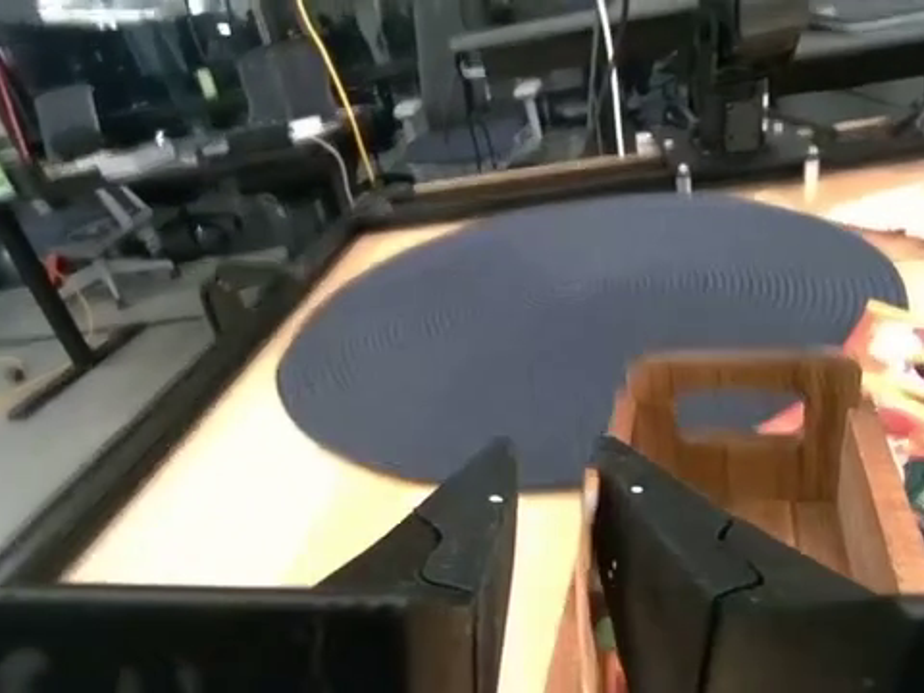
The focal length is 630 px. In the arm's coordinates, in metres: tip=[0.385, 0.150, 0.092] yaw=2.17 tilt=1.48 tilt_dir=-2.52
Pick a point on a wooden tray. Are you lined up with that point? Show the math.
Wooden tray: at (811, 482)
Where the gripper would land if lowered straight down: below the image
Gap right in the image: about 0.080 m
Gap up in the image: about 0.078 m
Image right, in the arm's axes = (cos(yaw), sin(yaw)) = (cos(2.17), sin(2.17)) = (-0.564, 0.826)
Image up, in the arm's axes = (-sin(yaw), cos(yaw)) = (-0.826, -0.564)
Move = gap right * image right + gap up * image up = 0.080 * (-0.564, 0.826) + 0.078 * (-0.826, -0.564) = (-0.110, 0.022) m
New position = tip + move = (0.385, 0.150) + (-0.110, 0.022) = (0.275, 0.172) m
Length of the move = sqrt((-0.110)^2 + 0.022^2) = 0.112 m
Lined up (within 0.02 m)? 0.112 >= 0.02, so no
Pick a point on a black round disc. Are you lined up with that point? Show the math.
Black round disc: at (478, 339)
Where the gripper would land if lowered straight down: below the image
Gap right in the image: about -0.041 m
Gap up in the image: about 0.251 m
Image right, in the arm's axes = (cos(yaw), sin(yaw)) = (cos(2.17), sin(2.17)) = (-0.564, 0.826)
Image up, in the arm's axes = (-sin(yaw), cos(yaw)) = (-0.826, -0.564)
Move = gap right * image right + gap up * image up = -0.041 * (-0.564, 0.826) + 0.251 * (-0.826, -0.564) = (-0.184, -0.175) m
New position = tip + move = (0.385, 0.150) + (-0.184, -0.175) = (0.201, -0.025) m
Length of the move = sqrt((-0.184)^2 + (-0.175)^2) = 0.254 m
Lined up (within 0.02 m)? 0.254 >= 0.02, so no
